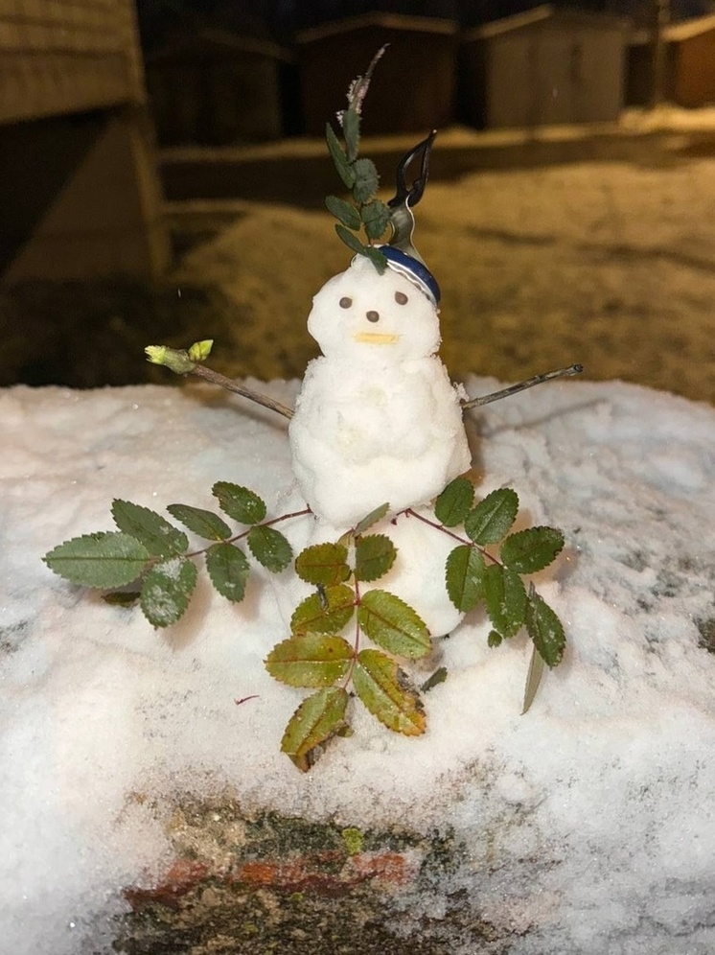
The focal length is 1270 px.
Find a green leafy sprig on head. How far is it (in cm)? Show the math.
Position in the image: (357, 178)
Edge pixels: (379, 50), (380, 272)
Apparent size = √((380 - 379)² + (272 - 50)²) = 222 px
Actual size ≈ 6.2 cm
Depth = focal length · actual size / apparent size = 1270 · 6.2 / 222 = 35.5 cm
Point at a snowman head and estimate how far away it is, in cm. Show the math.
Position in the image: (374, 316)
Edge pixels: (312, 306), (438, 328)
Apparent size = √((438 - 312)² + (328 - 306)²) = 128 px
Actual size ≈ 3.6 cm
Depth = focal length · actual size / apparent size = 1270 · 3.6 / 128 = 35.7 cm
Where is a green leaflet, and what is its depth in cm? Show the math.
Position in the image: (99, 559)
Edge pixels: (44, 561), (149, 558)
Apparent size = √((149 - 44)² + (561 - 558)²) = 105 px
Actual size ≈ 2.9 cm
Depth = focal length · actual size / apparent size = 1270 · 2.9 / 105 = 35.1 cm
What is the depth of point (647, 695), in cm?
37.9
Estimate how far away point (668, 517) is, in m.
0.464
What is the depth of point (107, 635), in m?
0.392
